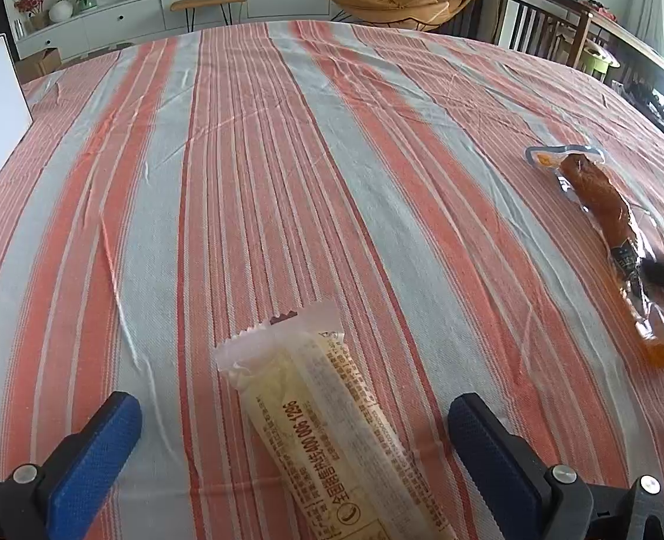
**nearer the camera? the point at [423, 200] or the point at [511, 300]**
point at [511, 300]

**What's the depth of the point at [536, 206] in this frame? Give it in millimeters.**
195

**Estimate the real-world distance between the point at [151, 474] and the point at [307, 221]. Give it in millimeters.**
123

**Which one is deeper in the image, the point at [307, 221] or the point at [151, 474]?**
point at [307, 221]

